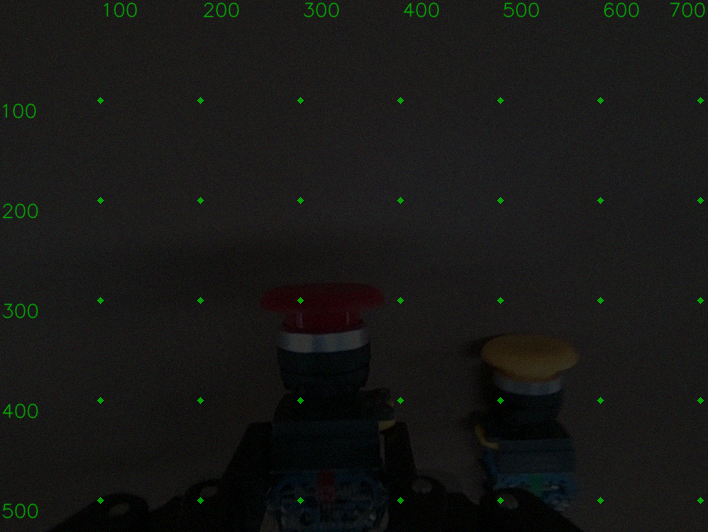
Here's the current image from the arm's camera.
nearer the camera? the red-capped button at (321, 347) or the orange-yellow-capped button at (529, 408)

red-capped button

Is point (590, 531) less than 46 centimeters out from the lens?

yes

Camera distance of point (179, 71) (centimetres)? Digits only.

20.6

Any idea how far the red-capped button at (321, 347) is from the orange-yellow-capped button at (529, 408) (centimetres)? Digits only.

10.2

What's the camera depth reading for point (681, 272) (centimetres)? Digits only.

21.5

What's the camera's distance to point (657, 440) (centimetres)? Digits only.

22.1

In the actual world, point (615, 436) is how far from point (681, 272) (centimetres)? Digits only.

8.1

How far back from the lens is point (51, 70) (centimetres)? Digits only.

20.6

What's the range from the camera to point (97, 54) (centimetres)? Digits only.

20.5

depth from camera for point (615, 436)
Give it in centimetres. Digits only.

22.1

